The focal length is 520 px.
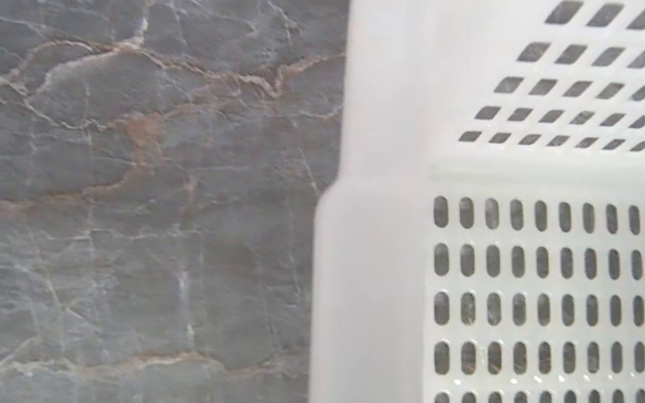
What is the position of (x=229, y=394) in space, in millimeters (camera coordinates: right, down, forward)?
(-30, 59, 172)

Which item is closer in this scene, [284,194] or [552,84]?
[552,84]

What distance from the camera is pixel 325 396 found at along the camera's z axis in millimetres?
73

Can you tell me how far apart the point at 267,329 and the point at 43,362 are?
2.74 inches

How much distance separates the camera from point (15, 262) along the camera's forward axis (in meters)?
0.17

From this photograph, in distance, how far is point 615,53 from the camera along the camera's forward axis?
0.428ft

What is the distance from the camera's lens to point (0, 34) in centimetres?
17.7

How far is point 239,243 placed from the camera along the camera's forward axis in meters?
0.18

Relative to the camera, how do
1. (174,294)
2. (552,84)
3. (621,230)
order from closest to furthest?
1. (552,84)
2. (174,294)
3. (621,230)

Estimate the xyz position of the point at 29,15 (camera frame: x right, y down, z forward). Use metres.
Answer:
(-0.096, -0.057, 0.179)

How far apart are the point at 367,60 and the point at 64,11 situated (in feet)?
0.46

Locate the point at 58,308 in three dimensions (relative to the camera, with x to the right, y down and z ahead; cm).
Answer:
(-8.3, 3.2, 16.9)

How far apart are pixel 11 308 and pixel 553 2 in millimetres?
173

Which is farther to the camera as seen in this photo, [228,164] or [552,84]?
[228,164]

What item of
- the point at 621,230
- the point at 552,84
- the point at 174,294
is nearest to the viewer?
the point at 552,84

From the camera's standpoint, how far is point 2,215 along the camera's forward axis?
0.560ft

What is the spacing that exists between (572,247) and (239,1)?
14.8cm

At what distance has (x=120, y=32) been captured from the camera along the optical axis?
18.2 centimetres

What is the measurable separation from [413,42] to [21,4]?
0.502ft

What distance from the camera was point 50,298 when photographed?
0.17 metres

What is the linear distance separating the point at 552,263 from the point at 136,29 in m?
0.17

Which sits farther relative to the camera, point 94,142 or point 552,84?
point 94,142

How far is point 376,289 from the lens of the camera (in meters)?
0.08
